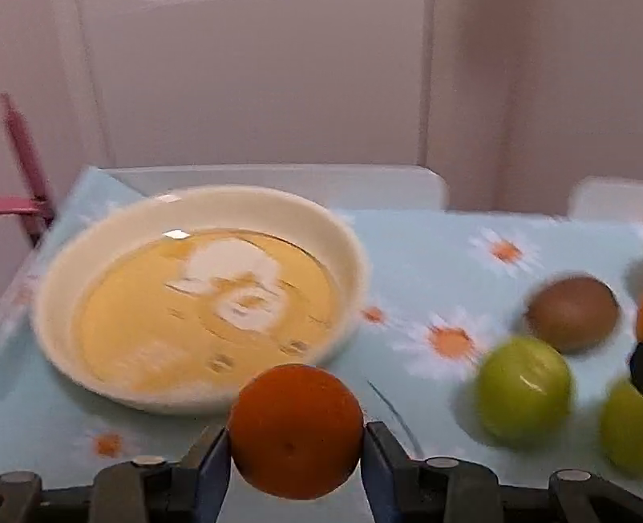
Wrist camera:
**Question:** Depth of the spot at 59,121 from the viewer, in cm? Round it. Answer in a sentence.
**Answer:** The depth is 125 centimetres.

**Question:** At what distance from the camera does the small mandarin at 298,430 appear, in cm? Round it. Answer in a sentence.
**Answer:** That's 14 centimetres.

**Question:** what is distance of the spot at 71,14 to the camera
Measure in cm. Round it. Answer in a sentence.
**Answer:** Its depth is about 116 centimetres.

**Question:** What is the distance between the small mandarin at 298,430 and the spot at 55,444, measured point to point, in cm? Round it. Tell me briefly.
**Answer:** Close to 20 centimetres.

**Question:** I want to know how far the spot at 71,14 is from the spot at 424,265. Measure in cm. Round it. Answer in a sentence.
**Answer:** I'd say 113 centimetres.

**Question:** Please report the distance between the lens and the spot at 424,265. Measure in cm. Round it. Tell me briefly.
**Answer:** Close to 40 centimetres.

**Question:** What's the camera's distance to the spot at 55,444, in cm? Round it. Tell me briefly.
**Answer:** About 28 centimetres.

**Question:** How far is the spot at 276,284 from me, looking through this camera, in cm? Round it. Tell me briefly.
**Answer:** 38 centimetres from the camera.

